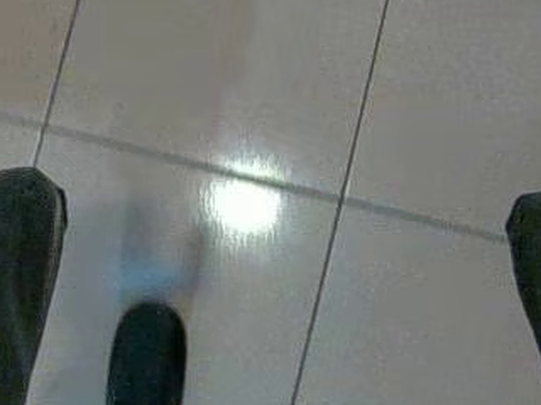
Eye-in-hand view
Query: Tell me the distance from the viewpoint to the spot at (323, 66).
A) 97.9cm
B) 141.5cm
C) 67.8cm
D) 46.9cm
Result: C) 67.8cm
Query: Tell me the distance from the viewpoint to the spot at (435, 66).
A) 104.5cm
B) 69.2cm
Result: B) 69.2cm
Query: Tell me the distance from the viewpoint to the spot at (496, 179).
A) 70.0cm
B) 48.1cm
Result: A) 70.0cm
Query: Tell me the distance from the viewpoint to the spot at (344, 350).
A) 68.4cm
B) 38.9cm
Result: A) 68.4cm
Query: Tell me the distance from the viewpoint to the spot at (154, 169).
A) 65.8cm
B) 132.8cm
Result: A) 65.8cm
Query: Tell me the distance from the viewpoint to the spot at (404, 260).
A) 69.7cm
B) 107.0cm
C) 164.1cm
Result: A) 69.7cm
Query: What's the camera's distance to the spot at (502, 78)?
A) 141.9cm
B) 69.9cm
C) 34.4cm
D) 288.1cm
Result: B) 69.9cm
